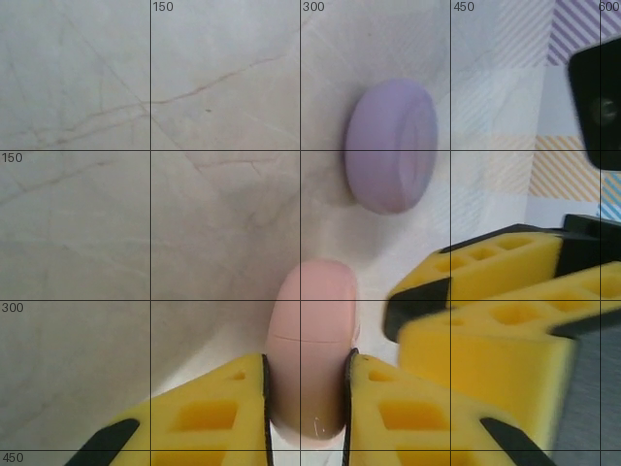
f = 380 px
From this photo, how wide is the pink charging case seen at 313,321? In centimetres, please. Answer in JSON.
{"answer_cm": 1.9}
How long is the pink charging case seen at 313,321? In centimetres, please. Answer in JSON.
{"answer_cm": 4.2}
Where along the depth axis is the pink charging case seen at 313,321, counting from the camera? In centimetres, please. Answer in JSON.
{"answer_cm": 8.5}
